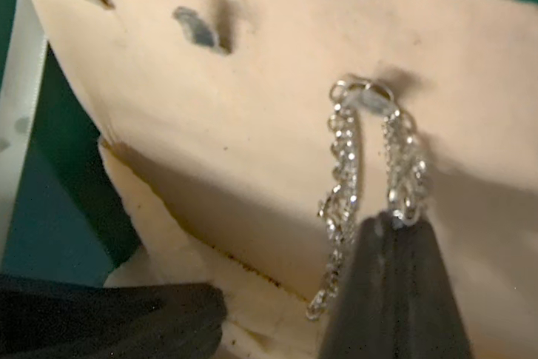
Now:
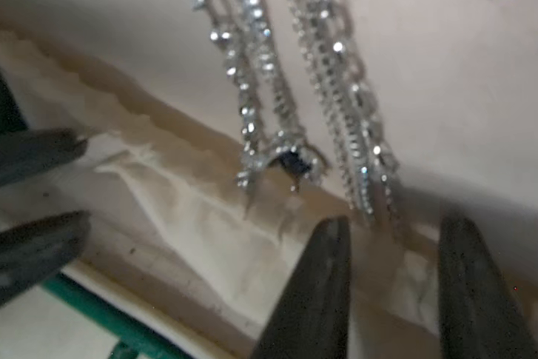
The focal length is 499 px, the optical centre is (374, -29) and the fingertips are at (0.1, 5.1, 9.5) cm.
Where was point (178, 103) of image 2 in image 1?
[273, 263]
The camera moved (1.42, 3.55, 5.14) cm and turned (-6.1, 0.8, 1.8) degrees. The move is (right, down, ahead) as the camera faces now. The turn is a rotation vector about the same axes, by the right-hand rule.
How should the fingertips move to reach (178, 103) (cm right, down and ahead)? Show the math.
In image 1: (273, 263)
Lens distortion: small
Corrected for the turn = (273, 263) rotated by (6.1, -0.8, -1.8) degrees = (279, 199)
Shift in x = 279 - 178 = 101 px
Pixels from centre = 279 - 374 = -95 px
Depth = (focal length × move right - pixels from centre × move ahead) / shift = (499 × 1.42 - (-95) × 5.14) / 101 = (708.58 - (-488.3)) / 101 = 1196.88 / 101 = 11.9 cm
Right of the camera ≈ -4.7 cm
Down from the camera ≈ 2.9 cm
Offset = (right, down, depth) - fingertips = (-4.7, 2.9, 11.9) - (0.1, 5.1, 9.5) = (-4.8, -2.2, 2.4) cm
Between the fingers? no
